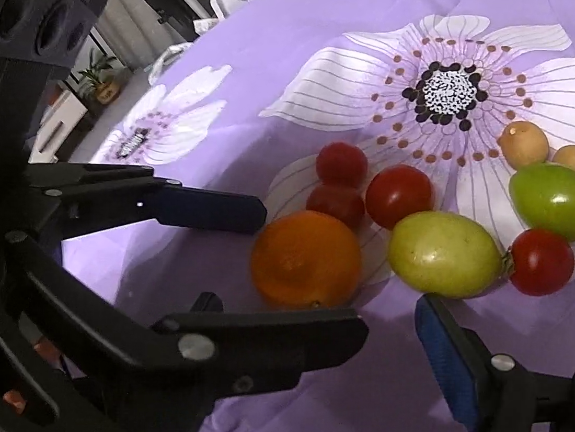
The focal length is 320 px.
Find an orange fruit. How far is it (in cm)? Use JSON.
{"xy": [305, 261], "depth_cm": 11.9}
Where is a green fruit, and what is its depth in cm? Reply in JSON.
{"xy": [445, 253], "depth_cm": 11.0}
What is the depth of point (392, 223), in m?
0.14
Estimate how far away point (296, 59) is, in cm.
26.4
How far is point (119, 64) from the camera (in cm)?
180.0
